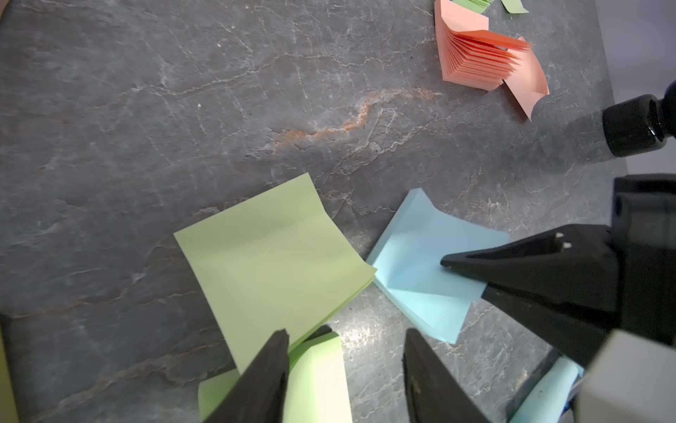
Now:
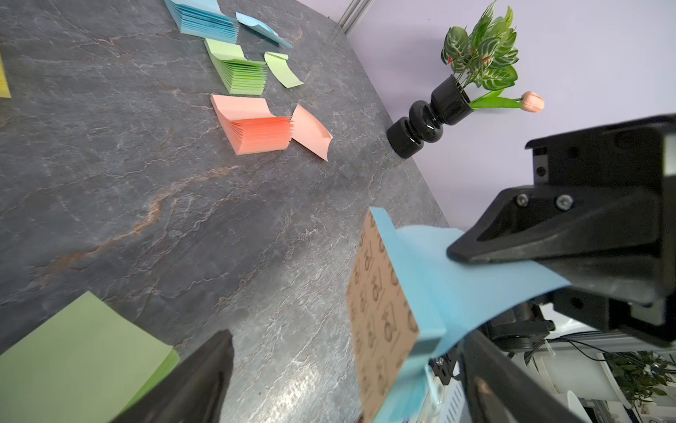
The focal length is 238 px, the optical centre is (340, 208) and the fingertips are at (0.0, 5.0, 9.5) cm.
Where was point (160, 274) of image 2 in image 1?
[356, 184]
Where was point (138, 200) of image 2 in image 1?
[353, 97]
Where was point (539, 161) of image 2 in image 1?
out of view
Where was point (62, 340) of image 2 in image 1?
[281, 212]
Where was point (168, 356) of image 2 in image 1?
[370, 279]
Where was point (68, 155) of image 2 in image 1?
[311, 27]
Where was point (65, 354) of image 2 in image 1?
[281, 226]
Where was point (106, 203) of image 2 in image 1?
[329, 89]
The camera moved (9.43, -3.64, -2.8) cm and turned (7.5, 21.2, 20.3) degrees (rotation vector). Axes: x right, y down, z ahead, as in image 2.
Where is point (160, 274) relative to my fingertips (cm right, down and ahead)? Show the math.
In image 1: (356, 184)
Lens distortion: small
With the camera's turn undone = (356, 184) rotated by (-7.5, -21.2, -20.3) degrees = (263, 226)
Disparity in x = 263 − 160 = 103 px
Pixels from centre = 263 − 340 = -77 px
Depth = (focal length × move right − pixels from centre × move ahead) / disparity = (238 × 9.43 − (-77) × (-2.8)) / 103 = (2244.34 − 215.6) / 103 = 2028.74 / 103 = 19.7 cm
Right of the camera ≈ -15.0 cm
Down from the camera ≈ 5.1 cm
Offset = (right, down, depth) − fingertips = (-15.0, 5.1, 19.7) − (0.0, 5.0, 9.5) = (-15.0, 0.1, 10.2) cm
Between the fingers? no
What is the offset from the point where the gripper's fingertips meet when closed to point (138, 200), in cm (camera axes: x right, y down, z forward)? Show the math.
In image 1: (353, 97)
Lens distortion: small
With the camera's turn undone = (353, 97) rotated by (-7.5, -21.2, -20.3) degrees = (230, 144)
Disparity in x = 230 − 138 = 92 px
Pixels from centre = 230 − 340 = -110 px
Depth = (focal length × move right − pixels from centre × move ahead) / disparity = (238 × 9.43 − (-110) × (-2.8)) / 92 = (2244.34 − 308) / 92 = 1936.34 / 92 = 21.0 cm
Right of the camera = (x − centre x) × depth / focal length = (138 − 340) × 21.0 / 238 = -17.8 cm
Down from the camera = (y − centre y) × depth / focal length = (200 − 208) × 21.0 / 238 = -0.7 cm
Offset = (right, down, depth) − fingertips = (-17.8, -0.7, 21.0) − (0.0, 5.0, 9.5) = (-17.8, -5.7, 11.5) cm
Between the fingers? no
